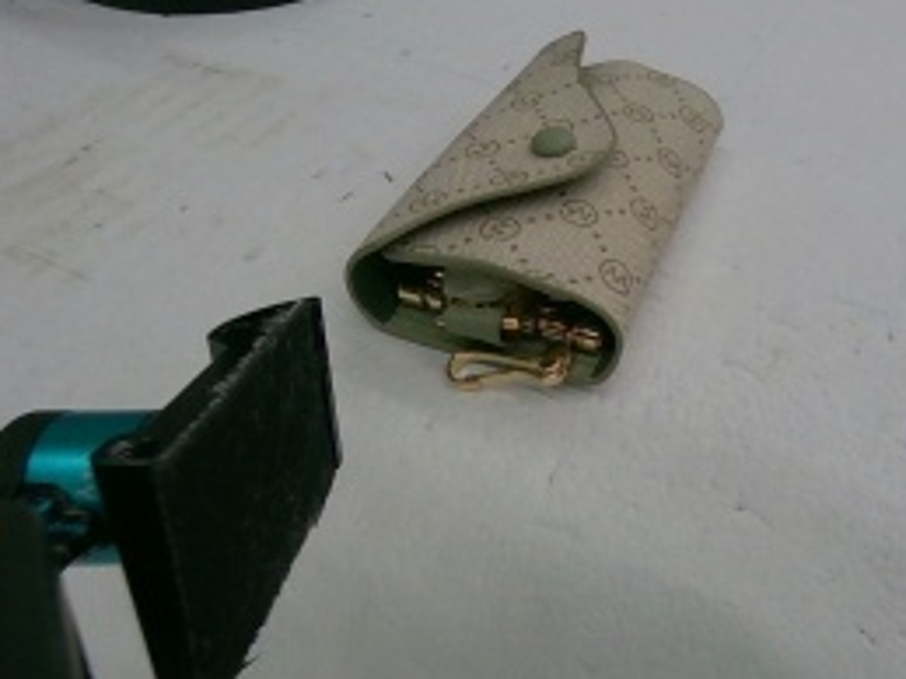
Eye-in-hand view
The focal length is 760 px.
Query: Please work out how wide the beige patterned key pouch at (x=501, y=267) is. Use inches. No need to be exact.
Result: Somewhere near 2 inches.
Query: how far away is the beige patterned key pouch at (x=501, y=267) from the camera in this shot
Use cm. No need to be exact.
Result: That's 15 centimeters.
